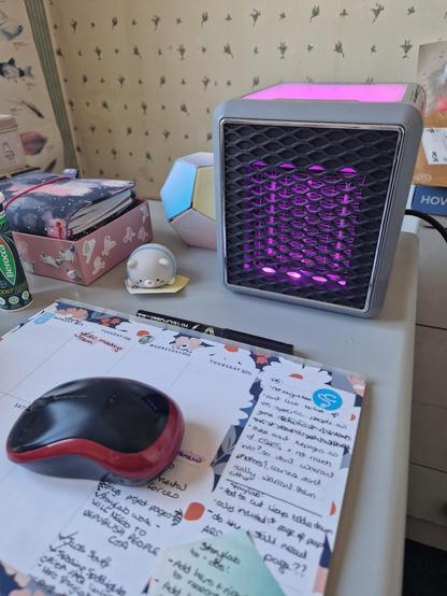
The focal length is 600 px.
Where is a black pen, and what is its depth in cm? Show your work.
Pixel: (218, 331)
Endpoints: (137, 312), (292, 350)
Span in the image = sqrt((292 - 137)^2 + (350 - 312)^2) = 160 px
True span: about 12.6 cm
Depth = focal length * true span / span in the image = 600 * 12.6 / 160 = 47.2 cm
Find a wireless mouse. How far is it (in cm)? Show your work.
Pixel: (99, 431)
Endpoints: (9, 436), (183, 427)
Span in the image = sqrt((183 - 9)^2 + (436 - 427)^2) = 174 px
True span: about 10.6 cm
Depth = focal length * true span / span in the image = 600 * 10.6 / 174 = 36.6 cm
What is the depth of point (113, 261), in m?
0.575
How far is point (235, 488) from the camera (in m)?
0.362
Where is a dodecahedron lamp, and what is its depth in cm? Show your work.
Pixel: (191, 199)
Endpoints: (188, 155), (196, 245)
Span in the image = sqrt((196 - 188)^2 + (245 - 155)^2) = 90 px
True span: about 8.9 cm
Depth = focal length * true span / span in the image = 600 * 8.9 / 90 = 59.3 cm
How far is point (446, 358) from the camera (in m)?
0.646
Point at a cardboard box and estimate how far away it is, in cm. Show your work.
Pixel: (86, 247)
Endpoints: (24, 266), (150, 229)
Span in the image = sqrt((150 - 24)^2 + (266 - 229)^2) = 131 px
True span: about 12.2 cm
Depth = focal length * true span / span in the image = 600 * 12.2 / 131 = 55.9 cm
